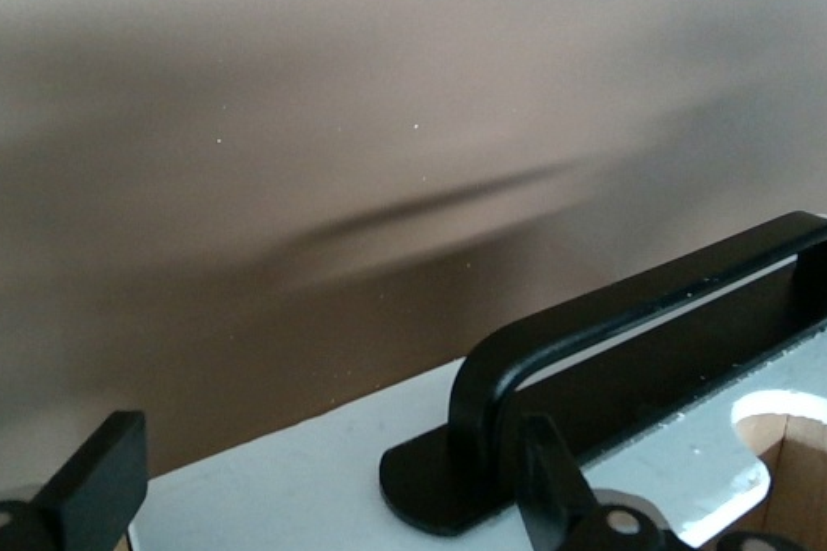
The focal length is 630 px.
How far is the handle at pixel 545,337 displaced vertically from the end effector's aim, in the end effector frame?
up 2.5 centimeters
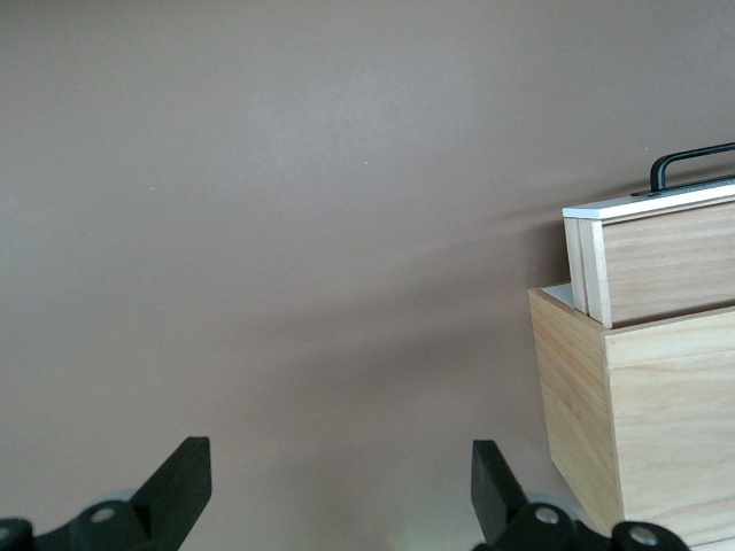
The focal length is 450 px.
How far is the handle at pixel 659,167 displaced vertically from the end effector's aim, in the end effector frame?
up 14.5 centimeters
